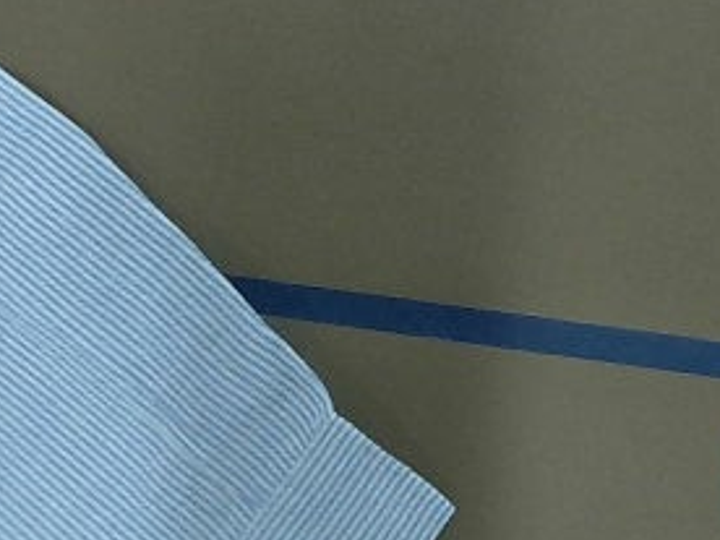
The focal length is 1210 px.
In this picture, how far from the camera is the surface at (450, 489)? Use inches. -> approximately 13.5 in
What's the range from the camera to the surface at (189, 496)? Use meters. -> approximately 0.352 m
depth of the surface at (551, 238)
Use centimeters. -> approximately 33.2 cm
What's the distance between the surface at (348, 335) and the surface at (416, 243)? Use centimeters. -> approximately 3.2 cm
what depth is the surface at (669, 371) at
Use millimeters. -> approximately 328 mm
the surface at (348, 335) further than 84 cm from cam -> no
